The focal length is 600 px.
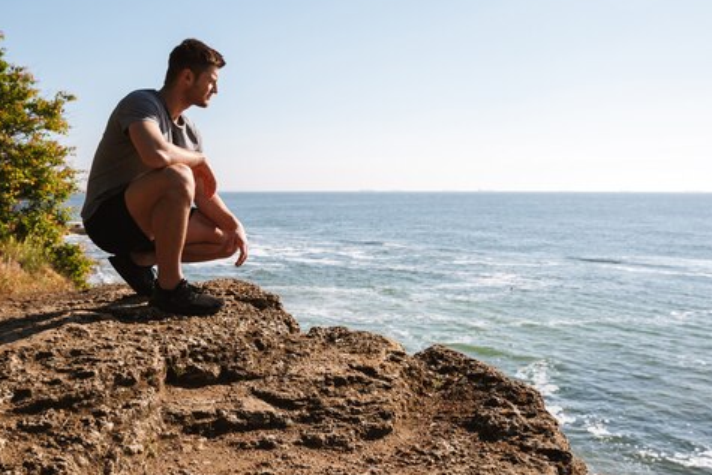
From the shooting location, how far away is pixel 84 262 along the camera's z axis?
13.7m

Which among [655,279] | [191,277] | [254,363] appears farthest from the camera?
[655,279]

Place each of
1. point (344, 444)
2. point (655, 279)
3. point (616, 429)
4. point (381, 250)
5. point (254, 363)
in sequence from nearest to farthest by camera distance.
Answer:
point (344, 444) → point (254, 363) → point (616, 429) → point (655, 279) → point (381, 250)

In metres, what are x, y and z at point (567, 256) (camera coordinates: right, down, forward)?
(16.00, 1.48, 45.41)

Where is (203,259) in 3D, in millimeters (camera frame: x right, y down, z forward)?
(-1209, 178, 4693)

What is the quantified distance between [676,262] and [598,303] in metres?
20.7

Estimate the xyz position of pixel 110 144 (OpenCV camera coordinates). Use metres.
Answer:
(-1.71, -0.64, 4.12)

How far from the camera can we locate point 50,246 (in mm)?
13635

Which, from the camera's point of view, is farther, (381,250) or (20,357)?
(381,250)

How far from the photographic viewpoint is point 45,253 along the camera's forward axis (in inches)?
505

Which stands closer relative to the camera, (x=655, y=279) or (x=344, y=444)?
(x=344, y=444)

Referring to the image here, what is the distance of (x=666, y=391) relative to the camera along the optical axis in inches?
581

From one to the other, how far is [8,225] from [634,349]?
57.9 ft

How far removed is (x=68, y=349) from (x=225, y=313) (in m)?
1.19

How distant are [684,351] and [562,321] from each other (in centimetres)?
429

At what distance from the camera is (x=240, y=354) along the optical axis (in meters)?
3.89

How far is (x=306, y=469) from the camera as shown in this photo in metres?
2.83

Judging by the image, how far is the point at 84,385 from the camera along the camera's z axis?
315 centimetres

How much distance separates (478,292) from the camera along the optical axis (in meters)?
27.5

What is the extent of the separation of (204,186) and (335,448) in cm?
229

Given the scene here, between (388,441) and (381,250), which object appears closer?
(388,441)

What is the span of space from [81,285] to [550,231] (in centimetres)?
6791

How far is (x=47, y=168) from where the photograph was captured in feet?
46.2
